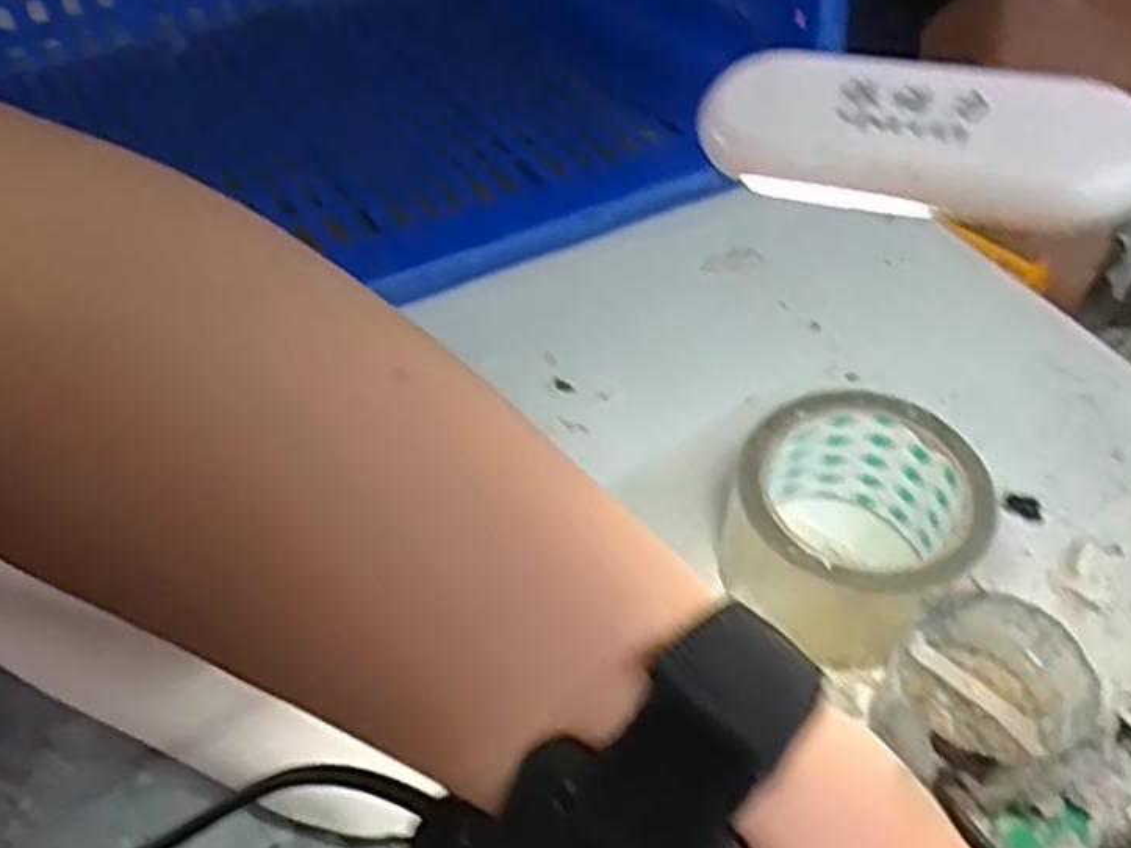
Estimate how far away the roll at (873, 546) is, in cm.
44.3
